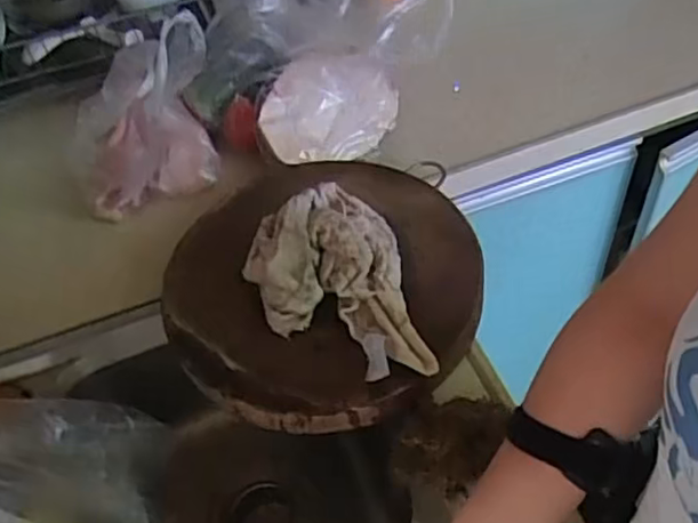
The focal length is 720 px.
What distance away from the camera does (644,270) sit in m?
0.38

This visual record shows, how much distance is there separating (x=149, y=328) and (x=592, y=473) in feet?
1.55

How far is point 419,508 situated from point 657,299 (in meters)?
0.29

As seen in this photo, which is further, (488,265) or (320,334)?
(488,265)

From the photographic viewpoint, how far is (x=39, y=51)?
0.92m

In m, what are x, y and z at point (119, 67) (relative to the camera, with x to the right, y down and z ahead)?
(-0.236, -0.200, 0.778)

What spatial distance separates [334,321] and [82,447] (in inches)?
8.93

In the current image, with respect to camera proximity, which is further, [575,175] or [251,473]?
[575,175]

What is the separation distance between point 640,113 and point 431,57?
27.1 cm

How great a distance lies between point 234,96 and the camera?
2.728ft

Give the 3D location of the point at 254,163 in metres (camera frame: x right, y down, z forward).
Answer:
(-0.109, -0.113, 0.856)

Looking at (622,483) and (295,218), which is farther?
(295,218)

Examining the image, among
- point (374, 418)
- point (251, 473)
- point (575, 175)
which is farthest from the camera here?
point (575, 175)

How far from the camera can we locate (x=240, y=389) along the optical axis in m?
0.63

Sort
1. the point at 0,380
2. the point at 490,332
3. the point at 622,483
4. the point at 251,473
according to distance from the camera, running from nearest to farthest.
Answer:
1. the point at 622,483
2. the point at 0,380
3. the point at 251,473
4. the point at 490,332

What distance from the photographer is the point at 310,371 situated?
2.069ft

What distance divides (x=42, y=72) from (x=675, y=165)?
805mm

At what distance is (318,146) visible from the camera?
0.82 meters

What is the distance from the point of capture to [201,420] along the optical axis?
80.6cm

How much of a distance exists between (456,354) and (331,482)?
0.30 m

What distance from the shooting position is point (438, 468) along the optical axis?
0.57 metres

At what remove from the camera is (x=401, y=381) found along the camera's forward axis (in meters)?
0.60

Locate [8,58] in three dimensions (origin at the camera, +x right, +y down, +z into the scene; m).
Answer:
(-0.412, -0.246, 0.928)
